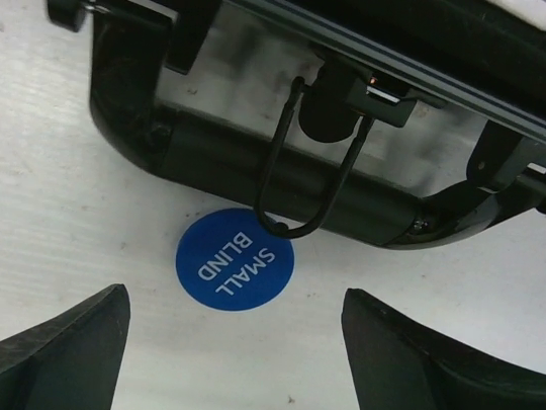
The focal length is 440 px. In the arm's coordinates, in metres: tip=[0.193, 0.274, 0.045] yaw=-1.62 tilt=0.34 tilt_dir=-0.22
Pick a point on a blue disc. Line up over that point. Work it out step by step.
Blue disc: pixel (233, 260)
Spot straight below the gripper: (230, 245)
Offset right in the image ≈ 0.000 m
Offset up in the image ≈ -0.008 m
Image right, in the arm's axes = (cos(yaw), sin(yaw)) = (cos(-1.62), sin(-1.62)) = (-0.049, -0.999)
Image up, in the arm's axes = (-sin(yaw), cos(yaw)) = (0.999, -0.049)
Move = offset right · image right + offset up · image up = 0.000 · (-0.049, -0.999) + (-0.008) · (0.999, -0.049) = (-0.008, 0.000) m
Target = tip + move = (0.193, 0.274) + (-0.008, 0.000) = (0.185, 0.274) m
Distance to move = √((-0.008)² + 0.000²) = 0.008 m
Lined up to begin with (within 0.02 m)? 0.008 < 0.02, so yes
